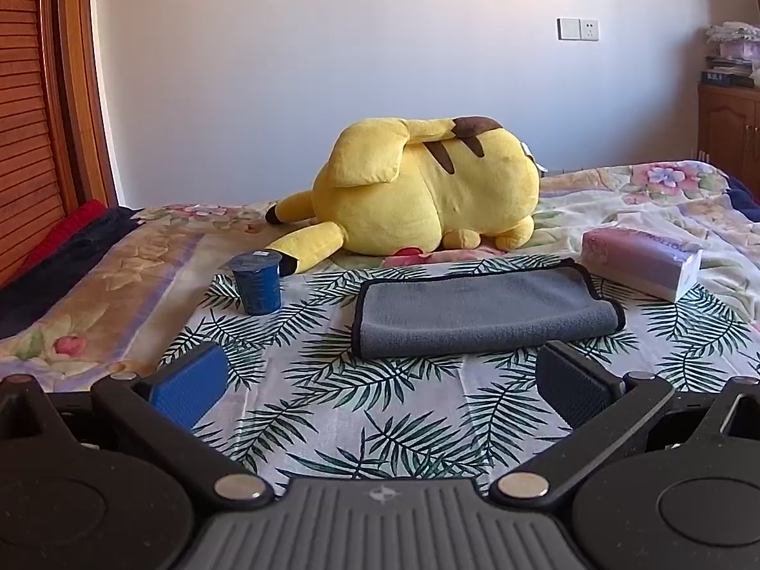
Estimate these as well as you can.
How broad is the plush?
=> approximately 0.207 meters
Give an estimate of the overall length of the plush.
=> approximately 0.379 meters
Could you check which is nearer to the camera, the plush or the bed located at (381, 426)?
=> the bed
